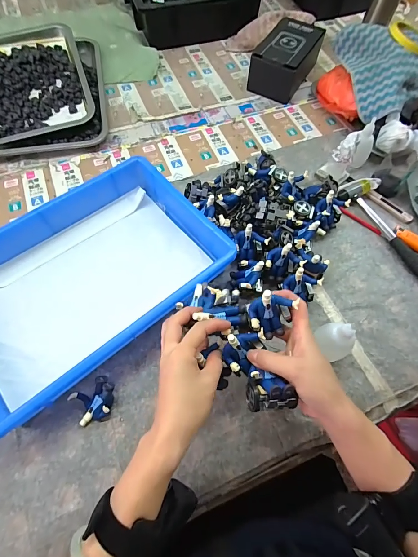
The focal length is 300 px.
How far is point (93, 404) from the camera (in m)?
0.342
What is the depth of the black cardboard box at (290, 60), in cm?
66.3
